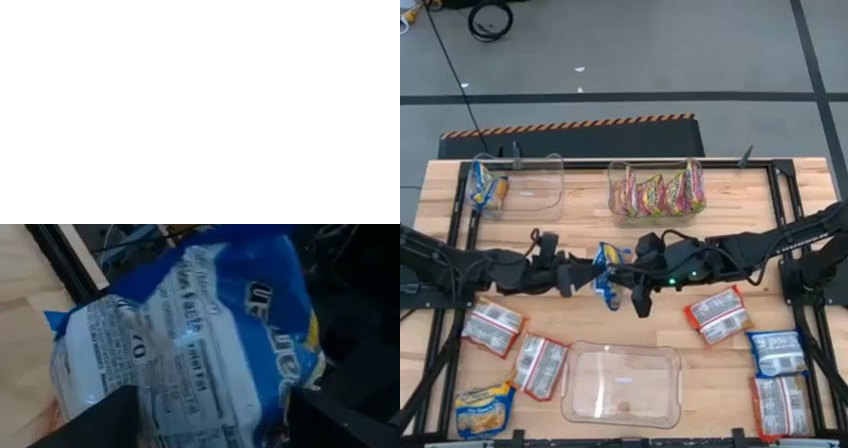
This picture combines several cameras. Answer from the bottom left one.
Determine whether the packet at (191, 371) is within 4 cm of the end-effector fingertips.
Yes.
